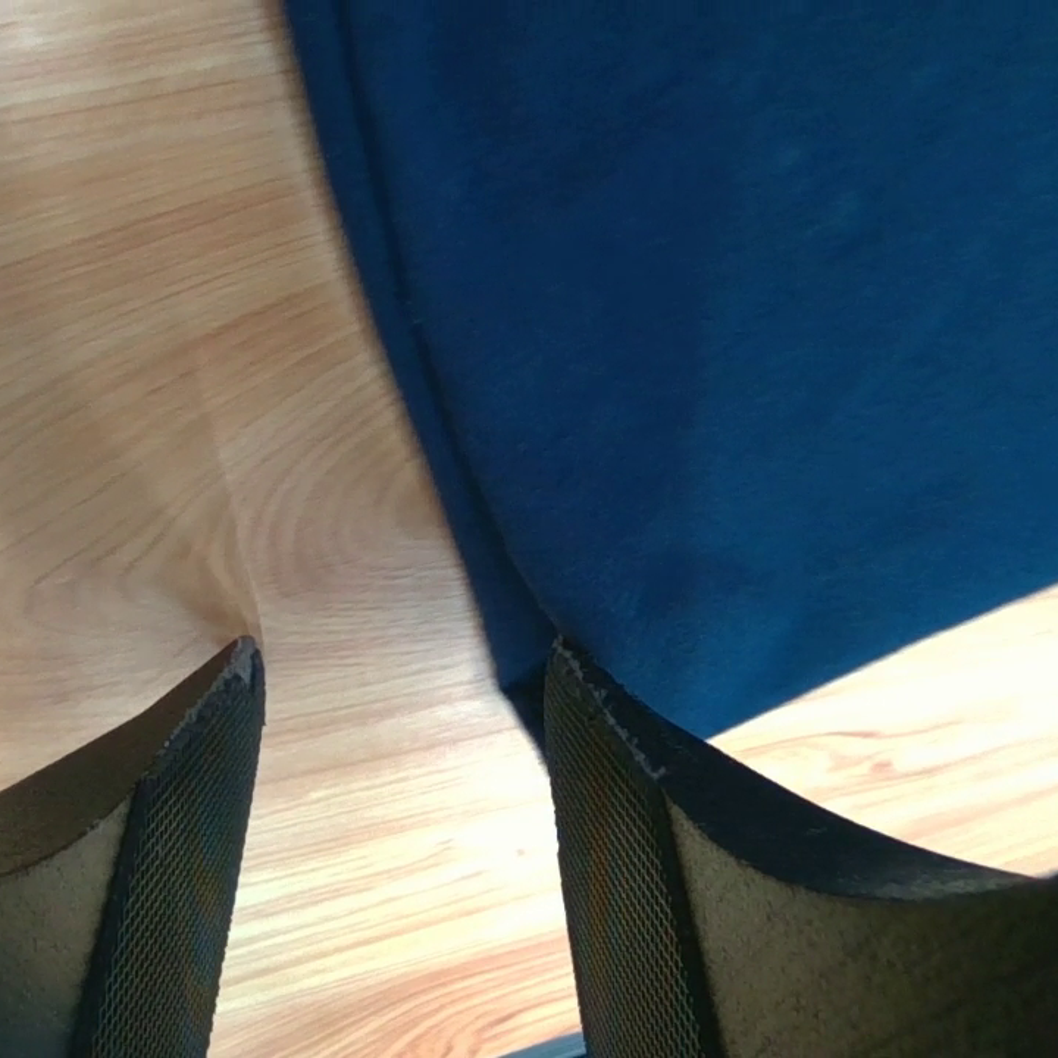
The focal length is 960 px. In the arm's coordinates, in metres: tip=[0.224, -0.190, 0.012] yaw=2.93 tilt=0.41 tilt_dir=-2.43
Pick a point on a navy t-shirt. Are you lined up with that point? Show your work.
Navy t-shirt: at (820, 331)
Where the gripper would land: (386, 627)
Error right in the picture ≈ 0.068 m
Error up in the picture ≈ 0.046 m
Picture right, in the arm's axes = (cos(yaw), sin(yaw)) = (cos(2.93), sin(2.93)) = (-0.978, 0.210)
Picture up, in the arm's axes = (-sin(yaw), cos(yaw)) = (-0.210, -0.978)
Move = error right * picture right + error up * picture up = 0.068 * (-0.978, 0.210) + 0.046 * (-0.210, -0.978) = (-0.076, -0.031) m
Target = tip + move = (0.224, -0.190) + (-0.076, -0.031) = (0.148, -0.221) m
Distance to move = sqrt((-0.076)^2 + (-0.031)^2) = 0.082 m
Lined up (within 0.02 m)? 0.082 >= 0.02, so no
